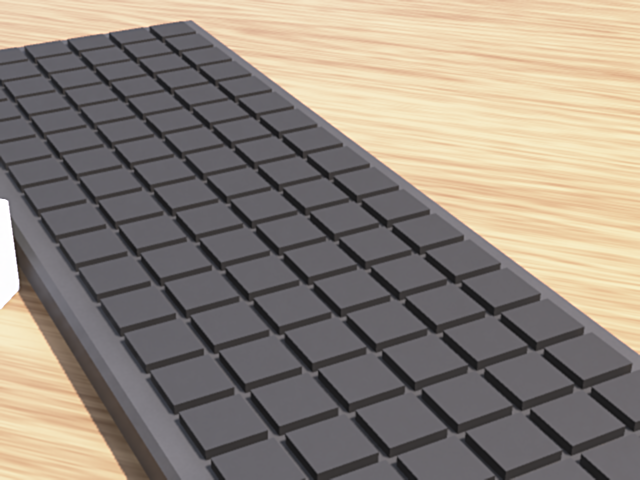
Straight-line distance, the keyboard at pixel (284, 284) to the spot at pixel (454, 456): nine centimetres.
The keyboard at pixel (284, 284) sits thirty-three centimetres from the camera.
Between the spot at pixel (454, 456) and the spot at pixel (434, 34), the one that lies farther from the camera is the spot at pixel (434, 34).
